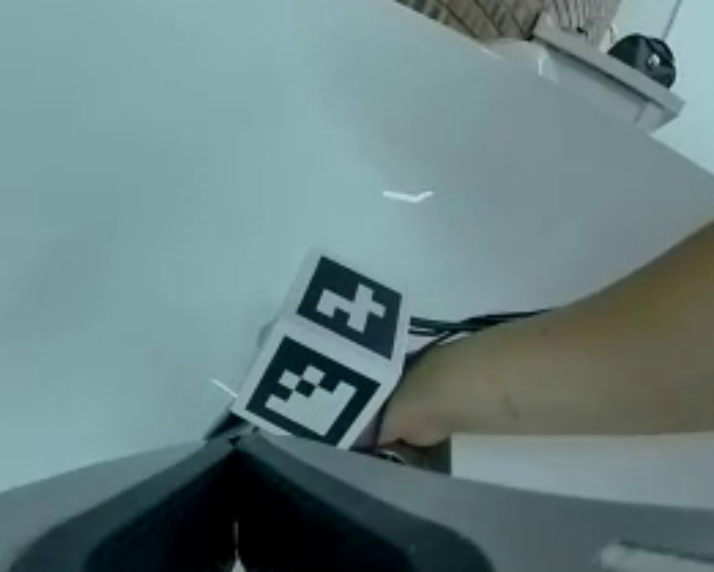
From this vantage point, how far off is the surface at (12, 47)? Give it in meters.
I'd say 0.158 m.
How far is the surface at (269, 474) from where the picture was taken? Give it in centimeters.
9.1 cm, roughly.
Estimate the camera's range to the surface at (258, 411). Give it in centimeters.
Roughly 19.4 cm from the viewpoint.
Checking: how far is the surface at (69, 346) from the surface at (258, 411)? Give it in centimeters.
About 18.9 cm, straight-line.
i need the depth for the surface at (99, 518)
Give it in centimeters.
It's 6.0 cm away.
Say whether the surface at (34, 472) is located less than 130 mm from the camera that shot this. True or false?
False
